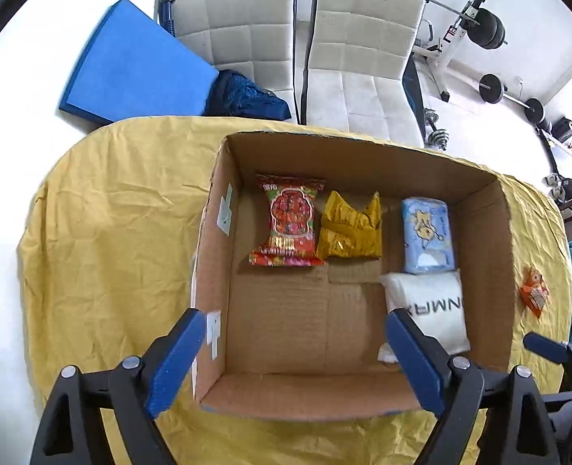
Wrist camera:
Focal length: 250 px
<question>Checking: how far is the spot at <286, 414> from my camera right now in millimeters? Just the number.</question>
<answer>164</answer>
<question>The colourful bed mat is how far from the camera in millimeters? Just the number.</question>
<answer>No colourful bed mat in this image.</answer>
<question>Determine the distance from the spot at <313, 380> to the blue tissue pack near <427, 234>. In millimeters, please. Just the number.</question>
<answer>218</answer>
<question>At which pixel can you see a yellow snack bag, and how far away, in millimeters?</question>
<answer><349, 229>, 263 mm</answer>
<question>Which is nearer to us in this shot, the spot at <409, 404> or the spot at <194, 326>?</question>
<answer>spot at <194, 326></answer>
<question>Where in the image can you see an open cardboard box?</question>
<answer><504, 249></answer>
